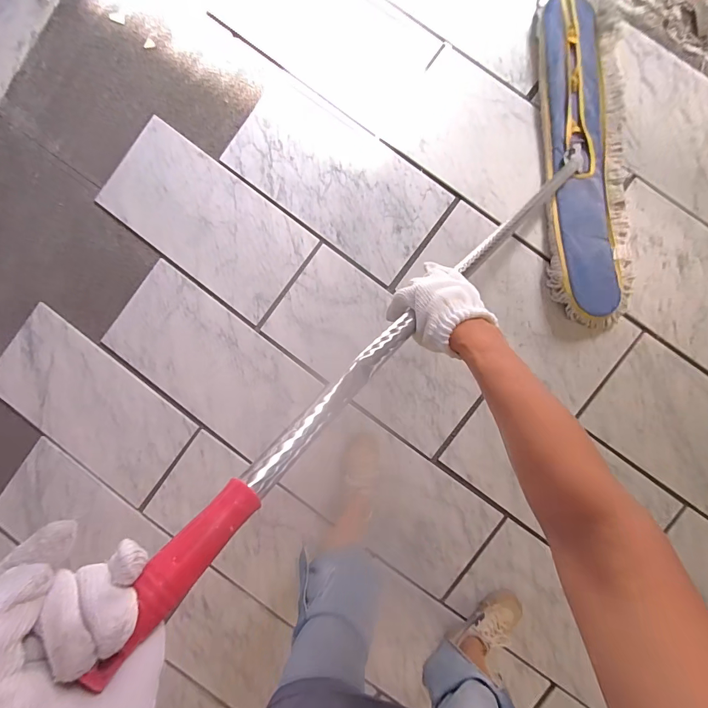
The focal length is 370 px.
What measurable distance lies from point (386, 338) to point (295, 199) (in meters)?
0.799

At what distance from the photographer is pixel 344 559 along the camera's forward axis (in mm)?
629

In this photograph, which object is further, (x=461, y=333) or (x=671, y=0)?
(x=671, y=0)

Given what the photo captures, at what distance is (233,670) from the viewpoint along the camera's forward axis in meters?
1.072

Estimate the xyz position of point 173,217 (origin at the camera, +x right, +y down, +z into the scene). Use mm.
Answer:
(-522, -394, 1060)

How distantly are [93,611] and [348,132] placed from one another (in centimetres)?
115.5

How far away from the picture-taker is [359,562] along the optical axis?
64.0 centimetres

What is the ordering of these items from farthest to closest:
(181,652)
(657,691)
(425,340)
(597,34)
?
(181,652) → (597,34) → (425,340) → (657,691)

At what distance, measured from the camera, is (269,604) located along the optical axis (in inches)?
41.59

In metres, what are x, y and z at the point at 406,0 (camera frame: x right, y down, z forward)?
(0.149, -0.995, 1.033)

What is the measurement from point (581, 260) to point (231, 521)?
1.067 metres

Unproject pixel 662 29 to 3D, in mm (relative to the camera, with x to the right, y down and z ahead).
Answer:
(863, -909, 1026)

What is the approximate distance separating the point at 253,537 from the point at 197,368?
0.507 meters

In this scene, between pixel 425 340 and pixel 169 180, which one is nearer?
pixel 425 340

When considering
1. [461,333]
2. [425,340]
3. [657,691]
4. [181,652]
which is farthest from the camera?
[181,652]

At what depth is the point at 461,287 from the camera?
0.413 m

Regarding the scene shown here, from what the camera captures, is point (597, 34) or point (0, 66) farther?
point (0, 66)

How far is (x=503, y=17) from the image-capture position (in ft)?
3.330

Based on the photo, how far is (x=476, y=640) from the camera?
0.945 meters

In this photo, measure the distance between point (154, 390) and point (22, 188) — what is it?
711 millimetres

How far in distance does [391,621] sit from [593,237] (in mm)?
1212

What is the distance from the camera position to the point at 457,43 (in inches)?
40.29

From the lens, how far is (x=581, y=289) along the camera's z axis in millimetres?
982
